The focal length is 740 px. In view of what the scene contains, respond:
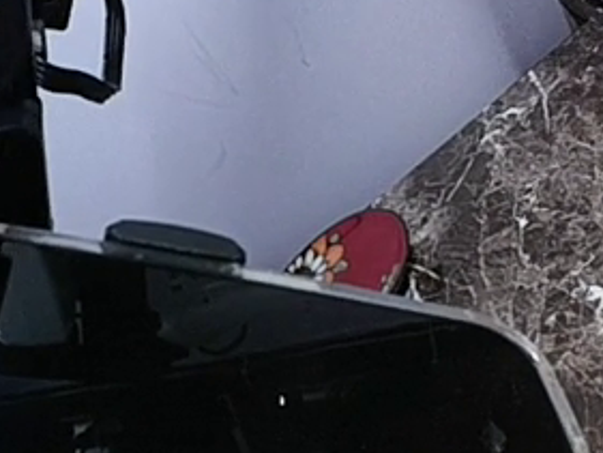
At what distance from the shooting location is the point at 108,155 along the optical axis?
2.206 ft

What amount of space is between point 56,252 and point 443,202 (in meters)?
0.442

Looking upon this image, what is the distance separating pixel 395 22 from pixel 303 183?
174mm

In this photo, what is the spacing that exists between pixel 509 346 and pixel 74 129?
23.39 inches

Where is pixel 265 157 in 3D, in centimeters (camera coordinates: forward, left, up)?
(67.6, 3.3, 6.3)

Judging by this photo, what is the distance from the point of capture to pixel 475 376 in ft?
0.396

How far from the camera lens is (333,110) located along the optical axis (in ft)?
2.146

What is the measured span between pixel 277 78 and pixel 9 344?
56.6 centimetres

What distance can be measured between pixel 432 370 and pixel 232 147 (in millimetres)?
567

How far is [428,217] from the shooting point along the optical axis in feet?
1.748

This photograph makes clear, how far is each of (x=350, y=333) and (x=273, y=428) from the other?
2.7 centimetres

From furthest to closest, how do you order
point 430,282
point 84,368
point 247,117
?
point 247,117
point 430,282
point 84,368

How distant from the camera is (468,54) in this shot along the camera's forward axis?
631 mm

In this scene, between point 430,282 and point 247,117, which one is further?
point 247,117

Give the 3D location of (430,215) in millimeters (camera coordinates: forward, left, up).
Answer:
(533, -94, 9)

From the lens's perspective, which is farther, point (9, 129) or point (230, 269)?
point (9, 129)

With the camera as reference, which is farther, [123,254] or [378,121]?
[378,121]

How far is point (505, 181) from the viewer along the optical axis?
485 mm

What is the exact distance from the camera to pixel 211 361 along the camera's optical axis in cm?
10.3

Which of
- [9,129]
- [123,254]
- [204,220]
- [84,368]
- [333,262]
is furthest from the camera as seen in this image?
[204,220]

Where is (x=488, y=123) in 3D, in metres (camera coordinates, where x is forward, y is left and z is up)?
(0.557, -0.145, 0.080)

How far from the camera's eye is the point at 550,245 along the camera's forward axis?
0.408m

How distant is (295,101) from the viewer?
65.0cm
